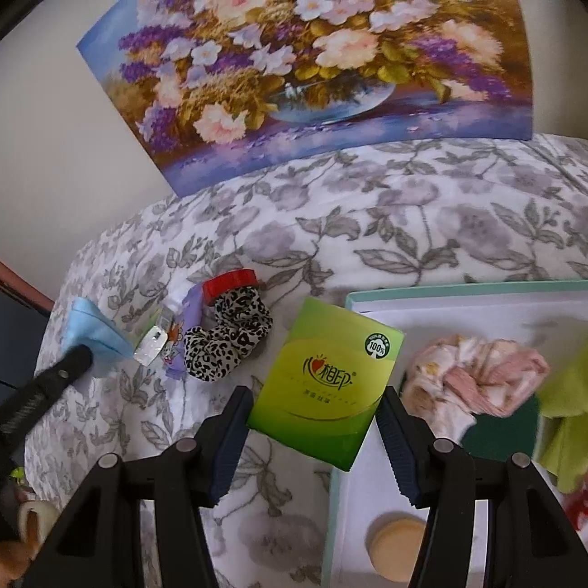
Along the image's horizontal, which way should someone push the flower painting to move it toward the pale round puff, left or right? -> right
If crop_x is updated from the flower painting's center x to the pale round puff's center x, does the crop move toward the left or right? -> right
If the leopard-print scrunchie were picked up and set down right beside the pale round puff, would it have moved mostly toward the camera or away from the camera? -> toward the camera
If a line-scan sensor read this frame column by column starting from the left edge, which would it capture first, the leopard-print scrunchie or the green tissue pack? -> the leopard-print scrunchie
Project the centers of the green tissue pack and the small purple packet near <174, 344> onto the image's horizontal axis. Which end of the resulting interval, right or left, comes from the green tissue pack? -> right
Suppose a leash fixed at the camera lets a toy go as far as the leopard-print scrunchie at most. Could the toy get to the pale round puff? -> yes
